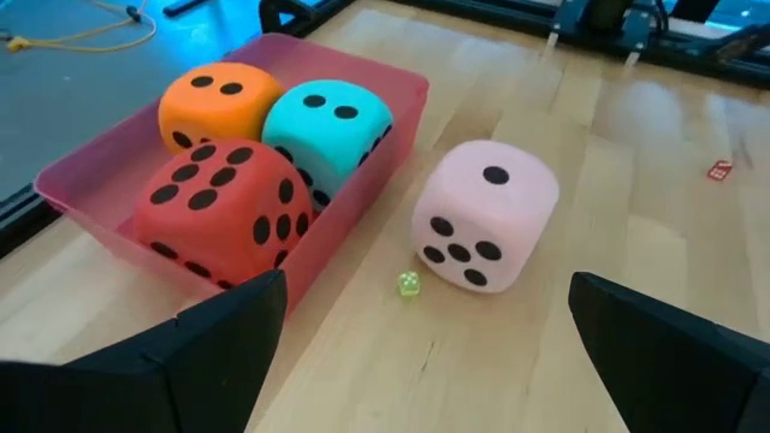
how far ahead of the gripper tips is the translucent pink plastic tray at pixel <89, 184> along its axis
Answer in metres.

0.19

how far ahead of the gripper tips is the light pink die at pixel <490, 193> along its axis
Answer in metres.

0.13

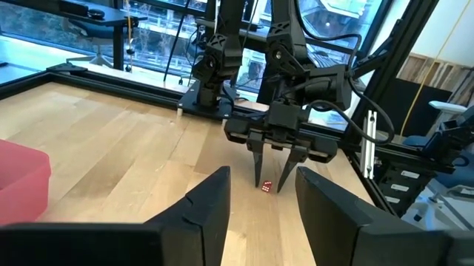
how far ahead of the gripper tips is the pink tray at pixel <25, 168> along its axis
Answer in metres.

0.14

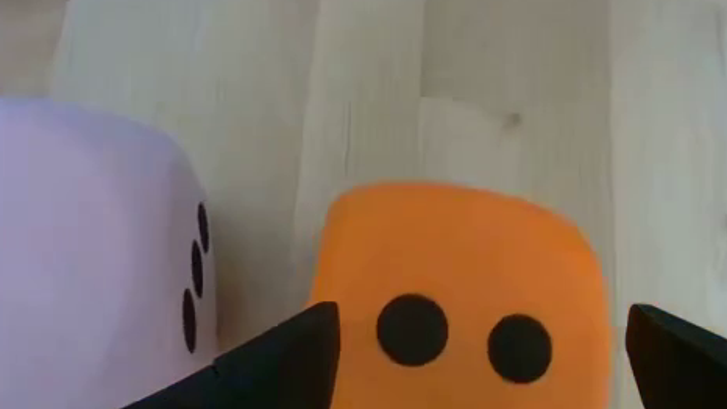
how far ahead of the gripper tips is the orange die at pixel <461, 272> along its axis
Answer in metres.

0.02

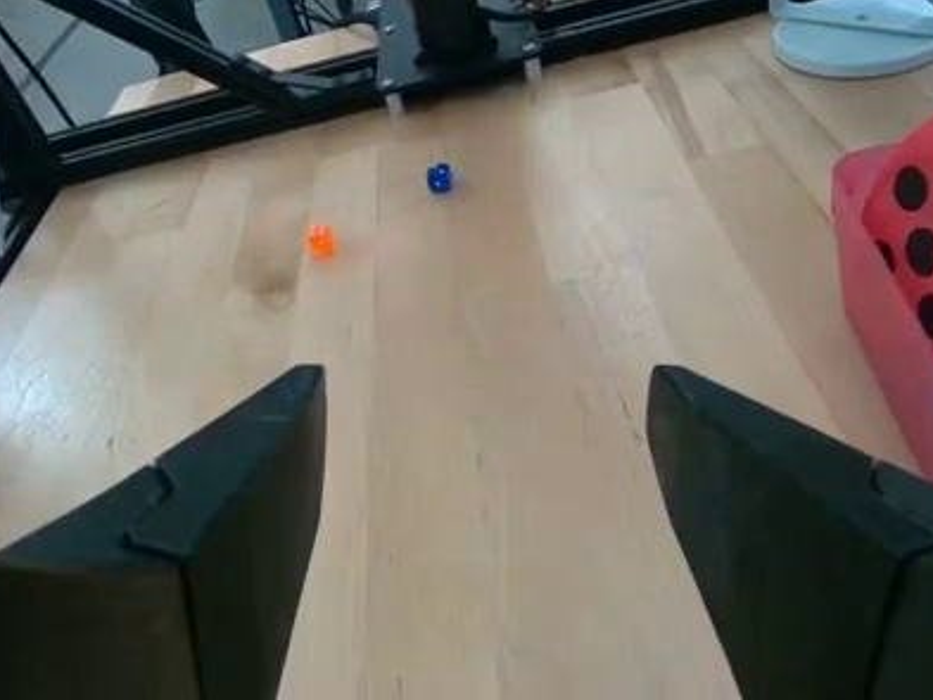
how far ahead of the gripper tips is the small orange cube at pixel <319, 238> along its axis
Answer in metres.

0.35

